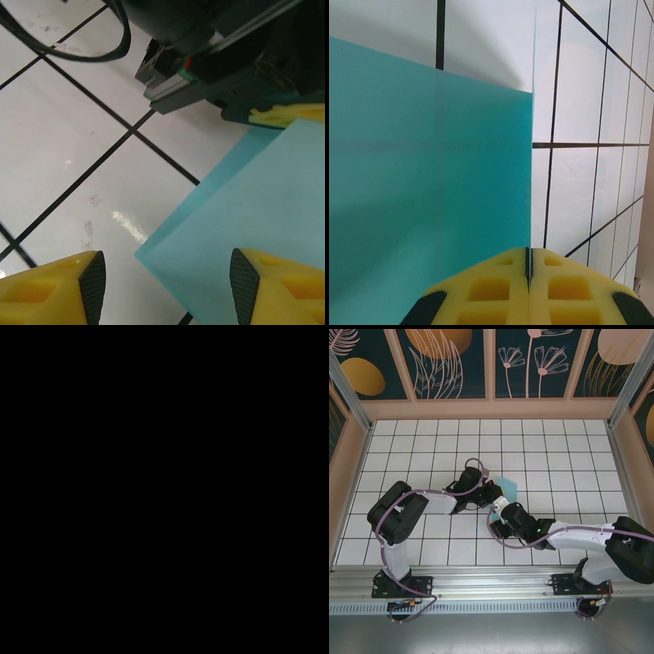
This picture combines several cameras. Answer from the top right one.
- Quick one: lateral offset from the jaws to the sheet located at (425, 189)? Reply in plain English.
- It comes to 0.043 meters to the left.
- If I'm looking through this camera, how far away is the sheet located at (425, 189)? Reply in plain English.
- Around 0.111 meters.
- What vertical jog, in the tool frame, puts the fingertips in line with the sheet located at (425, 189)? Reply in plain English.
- 0.013 meters up in the tool frame.
